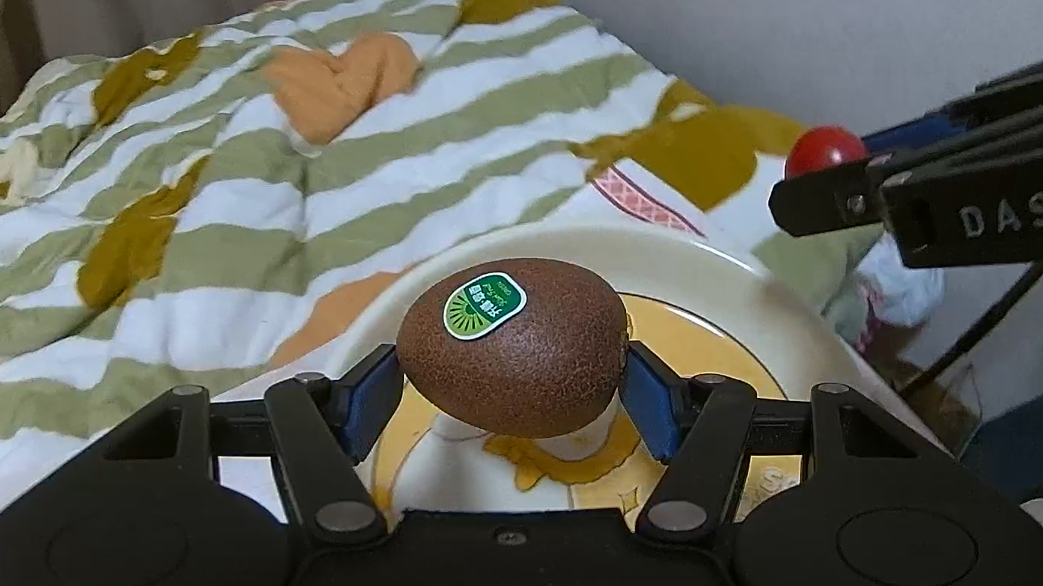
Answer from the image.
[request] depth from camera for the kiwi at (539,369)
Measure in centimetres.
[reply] I'd say 12 centimetres.
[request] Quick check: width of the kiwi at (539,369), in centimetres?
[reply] Looks like 6 centimetres.
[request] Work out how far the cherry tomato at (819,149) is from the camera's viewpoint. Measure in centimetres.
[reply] The camera is 16 centimetres from the cherry tomato at (819,149).
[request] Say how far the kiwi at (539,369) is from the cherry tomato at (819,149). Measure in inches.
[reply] Somewhere around 4 inches.
